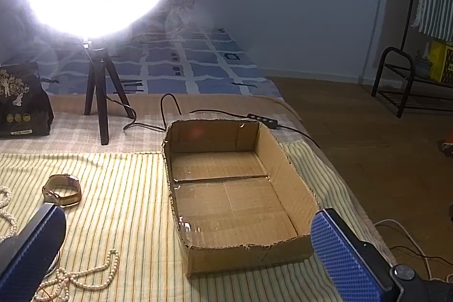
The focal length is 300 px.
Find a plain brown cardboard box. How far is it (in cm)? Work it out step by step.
Pixel: (285, 165)
Endpoints: (171, 200), (304, 182)
Size in the image = √((304 - 171)² + (200 - 182)²) = 134 px
Actual size ≈ 19.0 cm
Depth = focal length × actual size / size in the image = 300 × 19.0 / 134 = 42.5 cm
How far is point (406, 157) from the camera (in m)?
1.136
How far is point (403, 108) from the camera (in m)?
1.479
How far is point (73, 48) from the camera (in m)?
1.176
